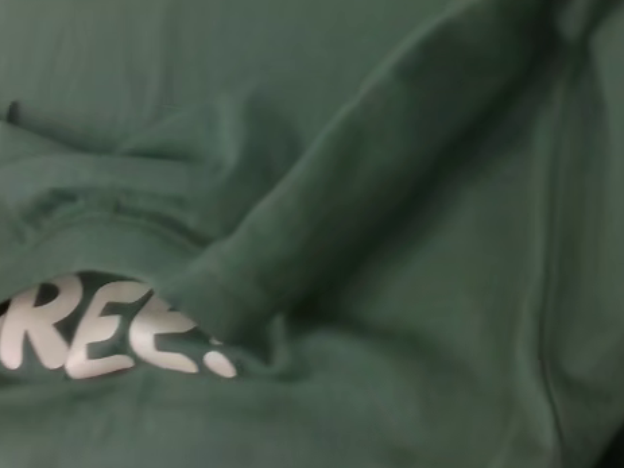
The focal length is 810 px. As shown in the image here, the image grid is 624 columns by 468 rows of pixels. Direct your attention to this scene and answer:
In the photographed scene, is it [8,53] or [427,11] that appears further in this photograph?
[8,53]

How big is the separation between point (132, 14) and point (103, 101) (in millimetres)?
47

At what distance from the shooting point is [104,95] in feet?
1.363

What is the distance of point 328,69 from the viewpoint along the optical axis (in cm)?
32.9

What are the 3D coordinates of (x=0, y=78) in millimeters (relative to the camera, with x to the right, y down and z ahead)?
(-185, -92, 485)

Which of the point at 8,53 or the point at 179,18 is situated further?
the point at 8,53

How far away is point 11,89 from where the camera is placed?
47.4 cm

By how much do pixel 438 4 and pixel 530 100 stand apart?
0.054 m

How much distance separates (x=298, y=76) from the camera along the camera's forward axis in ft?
1.109

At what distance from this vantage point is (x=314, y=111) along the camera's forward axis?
1.079ft

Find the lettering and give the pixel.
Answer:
(100, 332)

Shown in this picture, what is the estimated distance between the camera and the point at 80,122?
1.391ft

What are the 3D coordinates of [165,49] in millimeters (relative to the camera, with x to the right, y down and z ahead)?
(-71, -89, 393)

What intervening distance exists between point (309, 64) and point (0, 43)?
0.247 meters

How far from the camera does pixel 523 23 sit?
27.2cm

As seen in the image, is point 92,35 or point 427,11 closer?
point 427,11

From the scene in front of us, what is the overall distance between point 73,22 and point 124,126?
3.44 inches

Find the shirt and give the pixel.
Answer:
(382, 198)

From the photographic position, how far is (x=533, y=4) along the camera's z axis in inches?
10.66
